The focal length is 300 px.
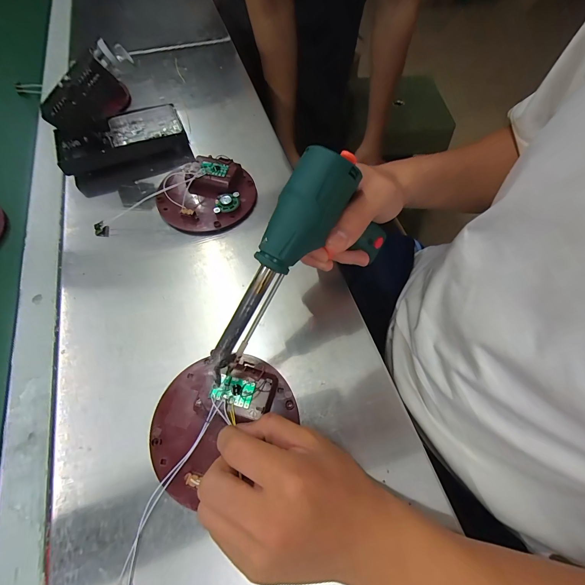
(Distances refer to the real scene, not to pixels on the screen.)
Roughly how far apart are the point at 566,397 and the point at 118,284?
39.8 centimetres

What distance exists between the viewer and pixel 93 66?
1.136 feet

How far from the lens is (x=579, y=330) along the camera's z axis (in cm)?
17.5

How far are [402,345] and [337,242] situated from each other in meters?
0.213

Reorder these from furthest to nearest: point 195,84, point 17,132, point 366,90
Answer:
point 366,90
point 17,132
point 195,84

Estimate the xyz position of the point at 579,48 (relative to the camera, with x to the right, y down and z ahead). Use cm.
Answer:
(24.6, -21.0, 26.0)

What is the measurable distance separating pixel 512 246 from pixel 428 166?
0.362 ft

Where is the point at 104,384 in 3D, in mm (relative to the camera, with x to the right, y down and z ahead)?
(-173, 84, 278)

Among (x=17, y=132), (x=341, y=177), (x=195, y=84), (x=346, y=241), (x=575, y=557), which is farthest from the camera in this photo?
(x=17, y=132)

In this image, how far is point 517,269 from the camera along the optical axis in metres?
0.220

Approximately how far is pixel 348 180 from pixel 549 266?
14.3 cm

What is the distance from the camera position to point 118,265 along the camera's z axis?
13.59 inches

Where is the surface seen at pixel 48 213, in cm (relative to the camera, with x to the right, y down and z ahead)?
(-31.5, -10.2, 39.1)

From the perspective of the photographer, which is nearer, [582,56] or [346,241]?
[346,241]

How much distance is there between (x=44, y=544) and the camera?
22.6 cm

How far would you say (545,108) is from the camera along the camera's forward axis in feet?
0.957

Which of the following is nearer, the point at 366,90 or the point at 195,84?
the point at 195,84

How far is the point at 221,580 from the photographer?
21.7 cm

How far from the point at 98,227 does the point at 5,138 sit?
55.3cm

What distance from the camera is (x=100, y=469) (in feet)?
0.813

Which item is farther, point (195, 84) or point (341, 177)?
point (195, 84)

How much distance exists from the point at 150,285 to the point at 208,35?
0.607 meters

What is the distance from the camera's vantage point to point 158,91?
1.771 ft
